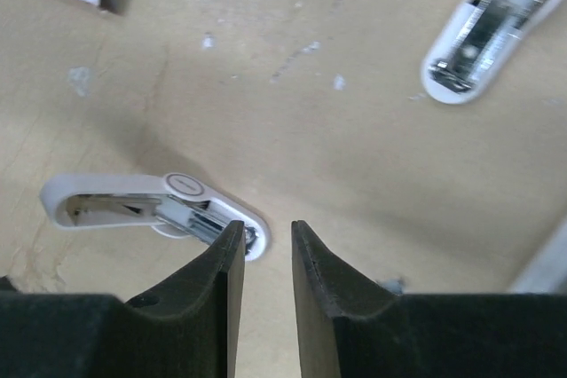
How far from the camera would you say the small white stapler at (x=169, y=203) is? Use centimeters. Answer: It's 20.5 cm away.
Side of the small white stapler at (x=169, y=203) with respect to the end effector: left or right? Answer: Easy: left.
